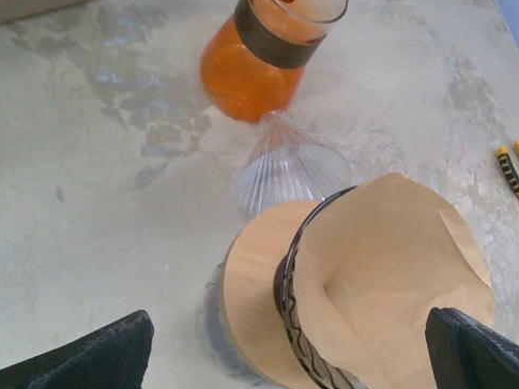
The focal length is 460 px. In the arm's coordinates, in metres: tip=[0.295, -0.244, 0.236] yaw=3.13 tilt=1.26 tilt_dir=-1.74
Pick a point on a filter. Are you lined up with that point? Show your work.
Filter: at (396, 290)
Going straight down, the gripper lands at: (174, 374)
Gap right in the image ≈ 0.092 m
Gap up in the image ≈ 0.037 m
Image right, in the arm's axes = (cos(yaw), sin(yaw)) = (cos(3.13), sin(3.13)) = (-1.000, 0.012)
Image up, in the arm's axes = (-sin(yaw), cos(yaw)) = (-0.012, -1.000)
Move = gap right × image right + gap up × image up = 0.092 × (-1.000, 0.012) + 0.037 × (-0.012, -1.000) = (-0.092, -0.036) m
Target = tip + move = (0.295, -0.244) + (-0.092, -0.036) = (0.203, -0.280) m
Distance to move = √((-0.092)² + (-0.036)²) = 0.099 m
Lined up (within 0.02 m)? 0.099 ≥ 0.02, so no
